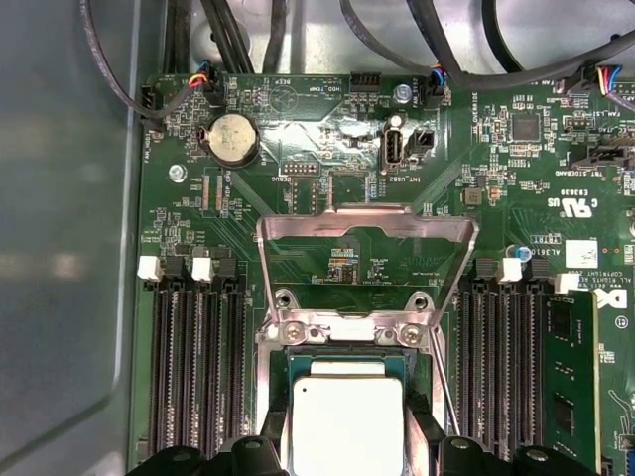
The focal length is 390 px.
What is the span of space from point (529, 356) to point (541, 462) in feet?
0.22

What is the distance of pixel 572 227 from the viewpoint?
0.529ft

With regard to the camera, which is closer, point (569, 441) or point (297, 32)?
point (569, 441)

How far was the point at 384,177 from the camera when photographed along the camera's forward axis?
0.17 metres

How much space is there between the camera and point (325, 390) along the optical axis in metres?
0.15

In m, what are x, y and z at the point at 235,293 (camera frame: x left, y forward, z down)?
(0.031, 0.150, 0.019)

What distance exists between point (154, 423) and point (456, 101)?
0.18 m

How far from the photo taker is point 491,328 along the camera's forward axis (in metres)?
0.16

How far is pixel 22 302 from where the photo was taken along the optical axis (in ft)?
0.35

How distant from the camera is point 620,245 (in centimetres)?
16.0

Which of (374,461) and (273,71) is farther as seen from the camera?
(273,71)

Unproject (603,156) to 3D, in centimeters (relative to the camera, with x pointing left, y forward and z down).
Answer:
(-11.4, 15.4, -3.5)

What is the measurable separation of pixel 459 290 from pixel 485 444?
0.06 metres

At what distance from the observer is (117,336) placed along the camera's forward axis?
0.508 feet

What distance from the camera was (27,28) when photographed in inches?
4.18

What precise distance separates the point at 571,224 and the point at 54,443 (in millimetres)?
203

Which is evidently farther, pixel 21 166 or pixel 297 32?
pixel 297 32

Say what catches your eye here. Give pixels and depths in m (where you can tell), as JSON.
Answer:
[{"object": "coin battery", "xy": [229, 137], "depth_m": 0.161}, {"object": "thin wire locking lever", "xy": [449, 398]}, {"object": "cpu cover", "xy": [373, 225]}]
